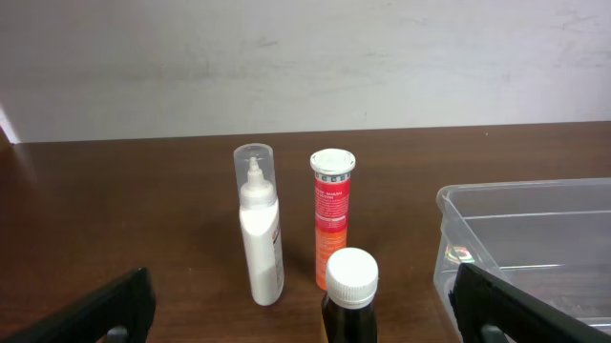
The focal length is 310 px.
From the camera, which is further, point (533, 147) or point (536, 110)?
point (536, 110)

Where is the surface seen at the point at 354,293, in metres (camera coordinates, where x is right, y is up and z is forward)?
(0.026, -0.067, 0.169)

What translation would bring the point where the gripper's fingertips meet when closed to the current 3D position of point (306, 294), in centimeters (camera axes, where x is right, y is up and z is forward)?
(0.2, -8.3, 19.9)

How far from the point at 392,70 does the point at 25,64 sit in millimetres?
662

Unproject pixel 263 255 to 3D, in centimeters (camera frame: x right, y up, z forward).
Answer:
(-3.5, -6.7, 24.9)

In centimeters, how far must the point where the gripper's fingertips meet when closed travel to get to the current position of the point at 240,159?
15.8

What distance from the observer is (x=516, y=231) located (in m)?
0.286

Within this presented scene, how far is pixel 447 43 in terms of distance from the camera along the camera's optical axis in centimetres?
55.3

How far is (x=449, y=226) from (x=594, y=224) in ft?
0.518

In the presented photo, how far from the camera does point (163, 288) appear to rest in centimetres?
30.5

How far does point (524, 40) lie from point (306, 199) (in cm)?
49.7

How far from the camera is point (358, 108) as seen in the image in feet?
1.992

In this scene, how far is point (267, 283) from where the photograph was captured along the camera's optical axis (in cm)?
26.8

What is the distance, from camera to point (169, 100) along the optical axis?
58.7 centimetres

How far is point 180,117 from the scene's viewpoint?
1.985 ft

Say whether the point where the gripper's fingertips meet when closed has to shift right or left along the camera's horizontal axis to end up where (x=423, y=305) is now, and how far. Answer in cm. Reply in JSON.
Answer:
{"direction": "right", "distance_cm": 10.8}

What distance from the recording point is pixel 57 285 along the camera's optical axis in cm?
31.1

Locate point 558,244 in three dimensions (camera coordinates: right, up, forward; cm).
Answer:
(24.4, -7.0, 29.7)

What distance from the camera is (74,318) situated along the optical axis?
6.4 centimetres

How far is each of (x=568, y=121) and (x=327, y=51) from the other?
1.716 ft

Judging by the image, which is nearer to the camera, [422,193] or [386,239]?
[386,239]

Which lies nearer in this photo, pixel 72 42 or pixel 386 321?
pixel 386 321

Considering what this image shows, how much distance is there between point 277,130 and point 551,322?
0.586 meters

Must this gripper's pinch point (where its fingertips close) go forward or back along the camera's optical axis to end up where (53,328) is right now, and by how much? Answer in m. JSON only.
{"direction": "back", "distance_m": 0.035}

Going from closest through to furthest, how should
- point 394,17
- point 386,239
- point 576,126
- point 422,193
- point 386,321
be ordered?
point 386,321 → point 386,239 → point 422,193 → point 394,17 → point 576,126

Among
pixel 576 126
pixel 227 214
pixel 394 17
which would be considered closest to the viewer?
pixel 227 214

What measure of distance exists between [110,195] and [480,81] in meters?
0.668
